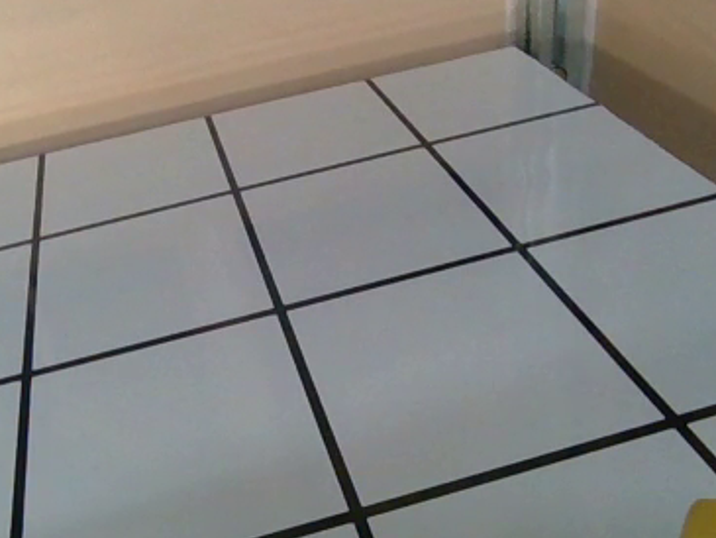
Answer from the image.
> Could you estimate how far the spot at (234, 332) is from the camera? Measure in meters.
Somewhere near 0.295 m.
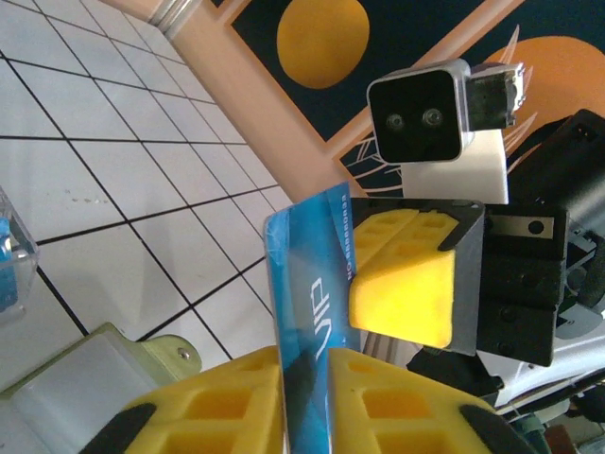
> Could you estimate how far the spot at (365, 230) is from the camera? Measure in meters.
Somewhere near 0.153 m.
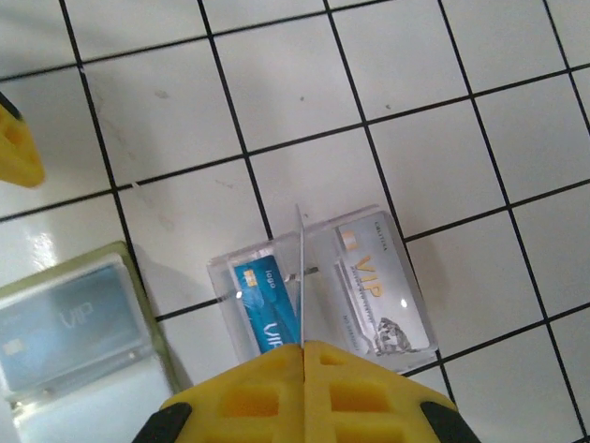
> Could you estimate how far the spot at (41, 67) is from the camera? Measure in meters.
Somewhere near 0.272 m.
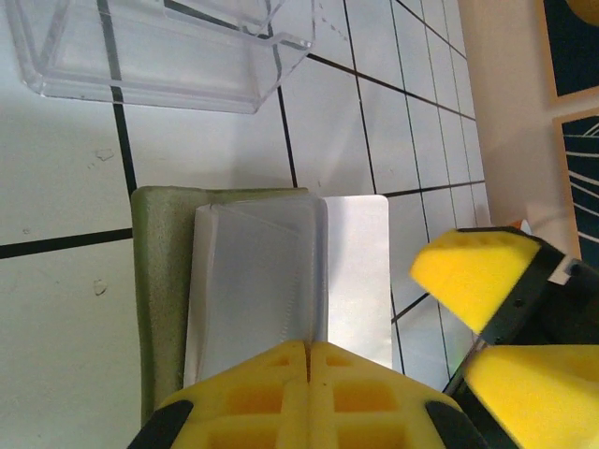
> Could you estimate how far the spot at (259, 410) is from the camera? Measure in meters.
Somewhere near 0.072 m.
